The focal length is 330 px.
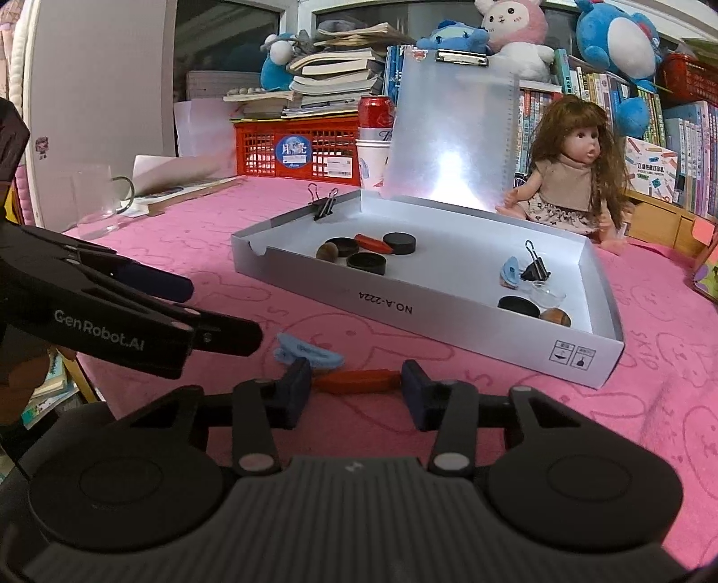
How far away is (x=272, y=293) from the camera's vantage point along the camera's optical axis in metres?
0.254

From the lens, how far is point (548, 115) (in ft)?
1.309

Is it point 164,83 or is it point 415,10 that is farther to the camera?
point 415,10

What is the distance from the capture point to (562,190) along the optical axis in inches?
17.19

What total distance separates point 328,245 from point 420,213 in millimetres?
161

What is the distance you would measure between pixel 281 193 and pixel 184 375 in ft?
1.511

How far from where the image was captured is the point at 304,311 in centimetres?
23.2

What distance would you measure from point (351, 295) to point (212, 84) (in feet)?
2.494

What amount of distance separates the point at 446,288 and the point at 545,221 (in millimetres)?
306

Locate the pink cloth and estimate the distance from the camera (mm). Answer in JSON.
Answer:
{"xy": [584, 404], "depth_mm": 150}

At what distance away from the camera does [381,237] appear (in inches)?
14.25

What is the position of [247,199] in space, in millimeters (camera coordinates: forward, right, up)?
(539, -184, 148)

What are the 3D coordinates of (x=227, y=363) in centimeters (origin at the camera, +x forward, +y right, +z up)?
(18.2, -7.4, -4.5)

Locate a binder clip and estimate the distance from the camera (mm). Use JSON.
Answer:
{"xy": [534, 269], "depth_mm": 276}

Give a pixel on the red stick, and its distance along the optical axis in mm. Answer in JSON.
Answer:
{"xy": [359, 381], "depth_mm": 163}

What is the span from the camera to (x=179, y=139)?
645 mm

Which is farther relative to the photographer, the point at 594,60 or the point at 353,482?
the point at 594,60

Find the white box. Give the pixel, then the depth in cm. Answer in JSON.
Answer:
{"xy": [584, 359], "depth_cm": 15.5}

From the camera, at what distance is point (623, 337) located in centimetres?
14.5

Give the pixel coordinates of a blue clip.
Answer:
(308, 352)

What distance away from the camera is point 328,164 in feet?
2.230

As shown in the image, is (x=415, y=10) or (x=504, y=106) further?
(x=415, y=10)
